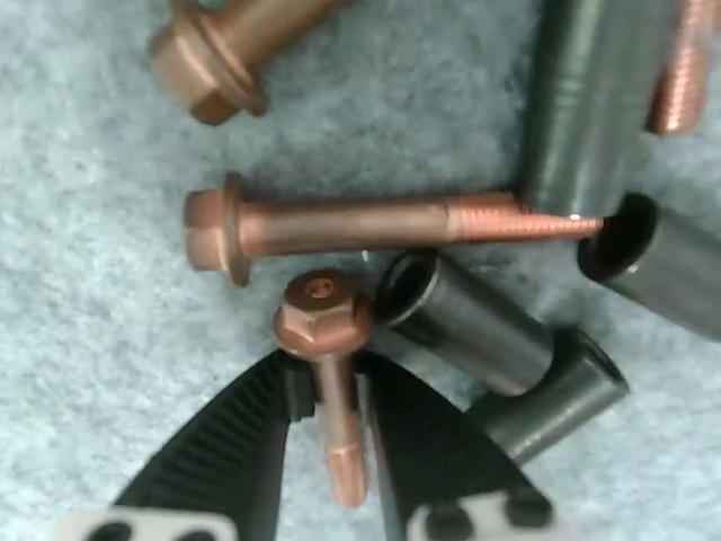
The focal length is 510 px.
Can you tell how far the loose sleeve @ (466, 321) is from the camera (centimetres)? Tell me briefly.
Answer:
It's about 9.7 cm away.
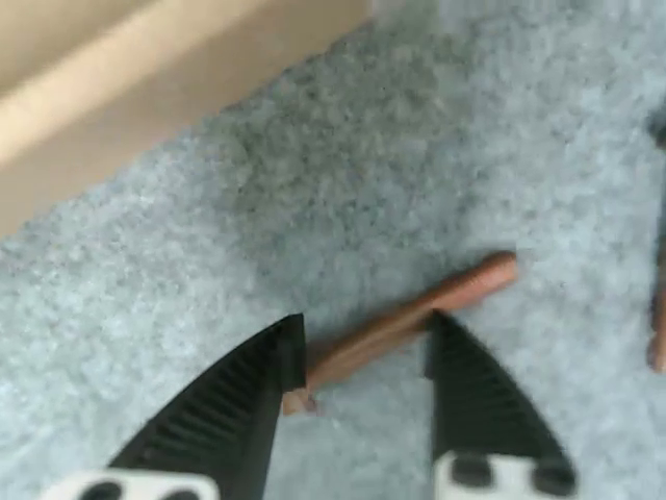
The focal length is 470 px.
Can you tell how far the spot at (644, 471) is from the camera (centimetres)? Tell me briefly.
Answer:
It's about 15.0 cm away.
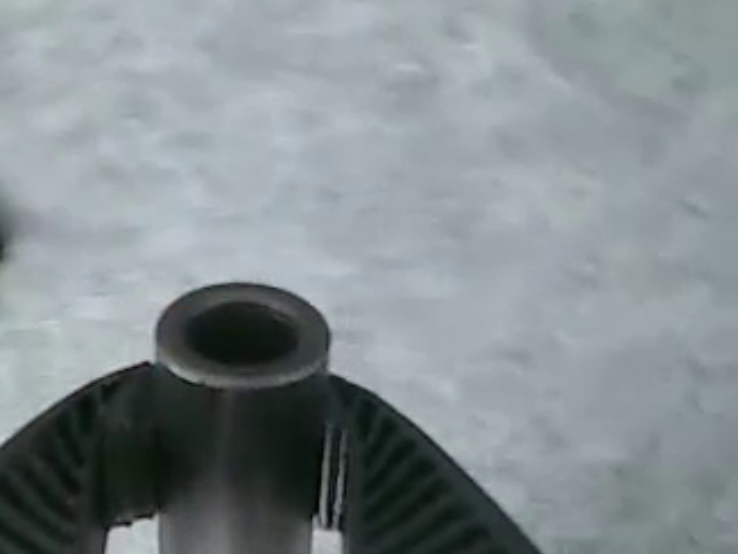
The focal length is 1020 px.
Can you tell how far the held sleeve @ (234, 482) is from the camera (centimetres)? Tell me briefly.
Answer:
It's about 11.3 cm away.
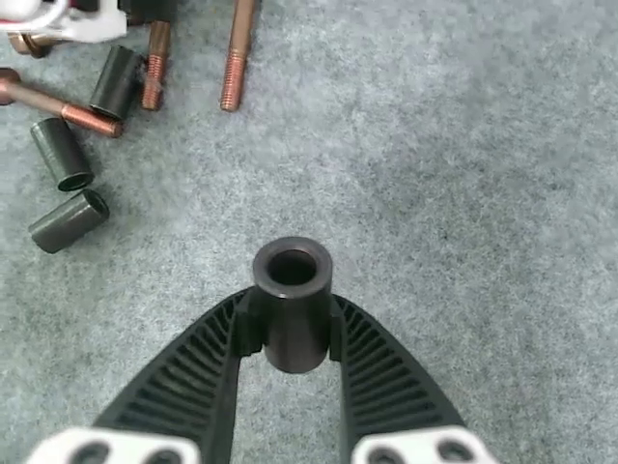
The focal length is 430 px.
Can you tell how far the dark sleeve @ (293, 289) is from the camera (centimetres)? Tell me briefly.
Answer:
It's about 9.7 cm away.
